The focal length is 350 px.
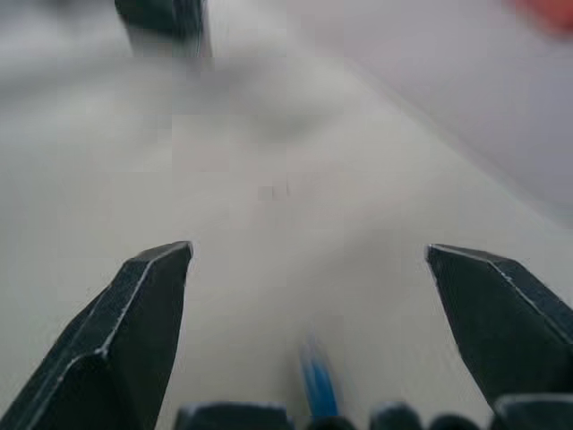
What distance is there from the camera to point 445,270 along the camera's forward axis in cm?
9.3

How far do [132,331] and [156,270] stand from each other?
16 mm

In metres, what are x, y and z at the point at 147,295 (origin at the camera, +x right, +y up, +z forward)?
(-0.027, -0.016, 0.070)

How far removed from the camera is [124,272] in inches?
2.85

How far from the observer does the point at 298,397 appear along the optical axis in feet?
0.43

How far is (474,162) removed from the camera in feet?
0.74

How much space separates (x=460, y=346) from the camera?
3.33 inches

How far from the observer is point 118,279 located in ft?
0.23

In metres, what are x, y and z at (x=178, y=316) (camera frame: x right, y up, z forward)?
(-0.026, -0.025, 0.088)

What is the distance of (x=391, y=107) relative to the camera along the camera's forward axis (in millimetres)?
259

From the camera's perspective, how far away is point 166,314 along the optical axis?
0.258 ft

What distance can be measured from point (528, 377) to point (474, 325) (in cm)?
1.6

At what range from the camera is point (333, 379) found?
132 millimetres

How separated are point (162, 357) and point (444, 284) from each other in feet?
0.24

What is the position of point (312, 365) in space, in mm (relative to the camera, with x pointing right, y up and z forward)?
(12, -58, 134)

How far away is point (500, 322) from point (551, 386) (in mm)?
13
